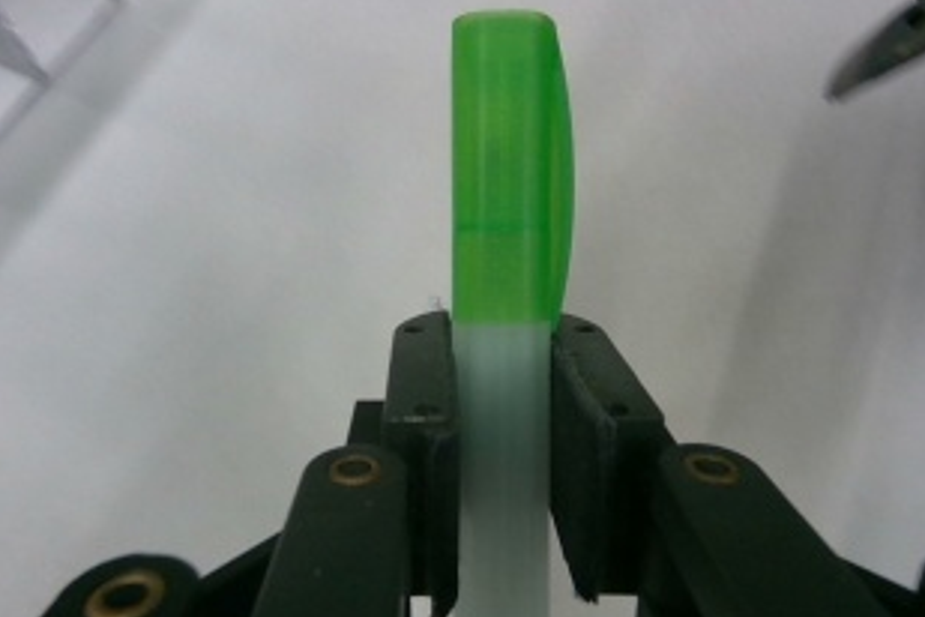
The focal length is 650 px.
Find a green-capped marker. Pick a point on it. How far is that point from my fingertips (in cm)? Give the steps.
Where the fingertips would meet: at (498, 358), depth: about 11.2 cm
Green-capped marker: at (513, 136), depth: about 9.5 cm
Ahead = object depth - fingertip depth = 9.5 - 11.2 = -1.7 cm
Right of the fingertips: about 0.1 cm
Down from the fingertips: about -3.4 cm
Straight-line distance = sqrt(ahead^2 + right^2 + down^2) = sqrt((-1.7)^2 + 0.1^2 + (-3.4)^2) = 3.8 cm
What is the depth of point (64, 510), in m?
0.16
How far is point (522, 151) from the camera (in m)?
0.10
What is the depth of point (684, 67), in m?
0.23
